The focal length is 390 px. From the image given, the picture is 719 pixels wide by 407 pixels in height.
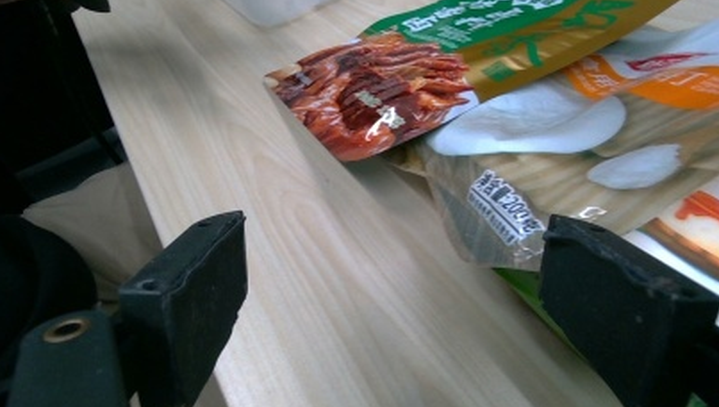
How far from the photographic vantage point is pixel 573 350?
147mm

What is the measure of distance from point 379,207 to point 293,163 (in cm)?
6.3

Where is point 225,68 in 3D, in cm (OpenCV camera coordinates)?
(-10.6, -10.7, 30.6)

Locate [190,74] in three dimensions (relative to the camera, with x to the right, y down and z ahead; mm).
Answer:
(-136, -104, 309)

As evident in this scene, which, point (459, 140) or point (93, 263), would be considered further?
point (93, 263)

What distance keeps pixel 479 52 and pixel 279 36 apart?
0.584ft

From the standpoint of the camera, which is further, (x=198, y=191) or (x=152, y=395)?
(x=198, y=191)

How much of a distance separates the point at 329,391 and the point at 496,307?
7.6 centimetres

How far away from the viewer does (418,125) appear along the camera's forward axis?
18.8 cm

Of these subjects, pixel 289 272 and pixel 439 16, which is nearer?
pixel 289 272

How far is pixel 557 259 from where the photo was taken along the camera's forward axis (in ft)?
0.284

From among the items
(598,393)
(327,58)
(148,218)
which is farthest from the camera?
(148,218)

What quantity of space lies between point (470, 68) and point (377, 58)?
2.68 inches

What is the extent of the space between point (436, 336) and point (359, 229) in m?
0.064

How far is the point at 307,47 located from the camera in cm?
31.0

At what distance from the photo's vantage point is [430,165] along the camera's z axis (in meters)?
0.173

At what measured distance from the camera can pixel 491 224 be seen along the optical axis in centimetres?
12.8

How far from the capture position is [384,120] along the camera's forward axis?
197mm

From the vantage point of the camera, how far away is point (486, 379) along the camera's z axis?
14.6 centimetres

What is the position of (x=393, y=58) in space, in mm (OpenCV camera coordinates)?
(22, -94, 250)

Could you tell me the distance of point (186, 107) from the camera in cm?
28.1

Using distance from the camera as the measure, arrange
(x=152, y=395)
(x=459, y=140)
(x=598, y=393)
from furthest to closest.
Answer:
(x=459, y=140) → (x=598, y=393) → (x=152, y=395)
